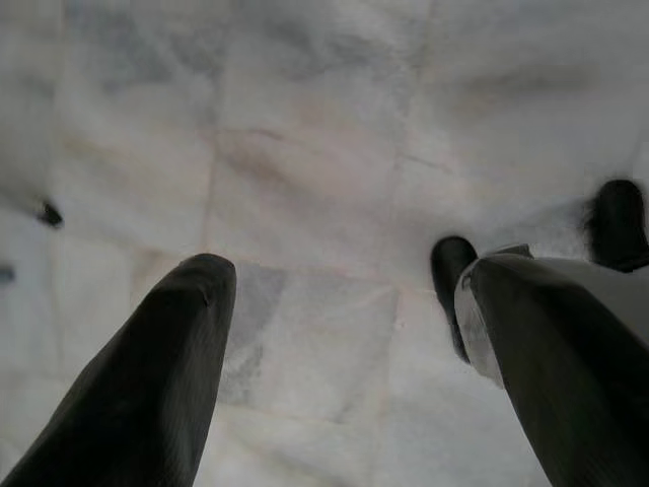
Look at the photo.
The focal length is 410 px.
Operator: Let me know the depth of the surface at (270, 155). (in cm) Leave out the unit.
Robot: 61.5
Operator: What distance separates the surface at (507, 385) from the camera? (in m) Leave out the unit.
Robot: 0.090
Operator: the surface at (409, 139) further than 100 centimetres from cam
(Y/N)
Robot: N.
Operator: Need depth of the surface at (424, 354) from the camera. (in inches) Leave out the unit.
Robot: 24.7
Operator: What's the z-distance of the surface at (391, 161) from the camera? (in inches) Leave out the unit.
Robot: 23.5
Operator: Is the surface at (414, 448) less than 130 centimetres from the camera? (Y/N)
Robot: Y.
